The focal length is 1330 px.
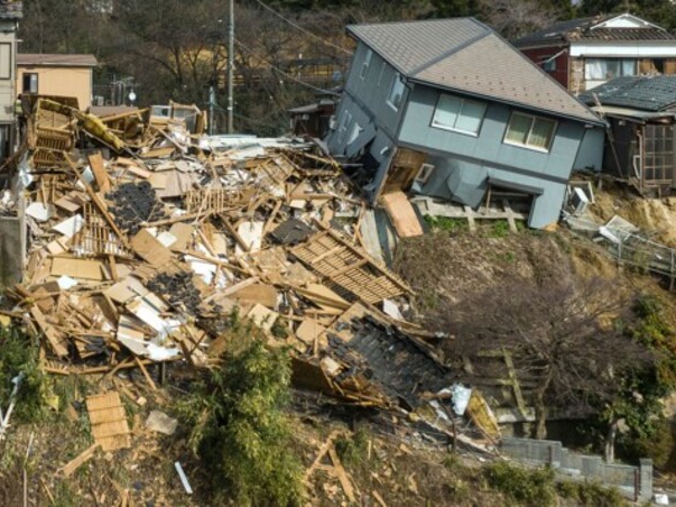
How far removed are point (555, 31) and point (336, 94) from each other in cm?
656

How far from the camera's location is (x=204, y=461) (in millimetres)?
19505

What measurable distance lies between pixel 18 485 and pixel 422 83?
11.3 metres

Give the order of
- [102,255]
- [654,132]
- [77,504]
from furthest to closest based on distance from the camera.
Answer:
[654,132] → [102,255] → [77,504]

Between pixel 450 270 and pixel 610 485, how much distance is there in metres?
5.60

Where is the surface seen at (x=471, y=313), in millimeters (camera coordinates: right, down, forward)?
(2259, 1016, 22546)

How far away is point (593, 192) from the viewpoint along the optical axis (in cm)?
2830

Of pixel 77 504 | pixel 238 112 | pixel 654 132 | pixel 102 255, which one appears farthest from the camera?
pixel 238 112

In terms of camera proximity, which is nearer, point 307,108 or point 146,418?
point 146,418

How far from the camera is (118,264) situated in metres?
22.6

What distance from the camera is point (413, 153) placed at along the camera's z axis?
25.9m

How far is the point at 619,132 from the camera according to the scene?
28.8 m

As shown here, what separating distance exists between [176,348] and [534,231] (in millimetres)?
8819

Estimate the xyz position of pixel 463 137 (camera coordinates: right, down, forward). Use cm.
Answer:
(249, -230, 2635)

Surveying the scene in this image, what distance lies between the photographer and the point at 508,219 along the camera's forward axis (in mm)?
26629

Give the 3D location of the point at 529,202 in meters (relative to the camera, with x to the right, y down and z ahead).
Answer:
(3.89, -1.04, 27.01)

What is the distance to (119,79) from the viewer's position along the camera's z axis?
131ft

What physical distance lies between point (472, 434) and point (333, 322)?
119 inches

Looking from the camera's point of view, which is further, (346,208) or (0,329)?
(346,208)

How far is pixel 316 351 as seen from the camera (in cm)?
2158

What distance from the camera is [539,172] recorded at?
87.8 ft

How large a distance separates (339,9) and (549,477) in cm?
2498
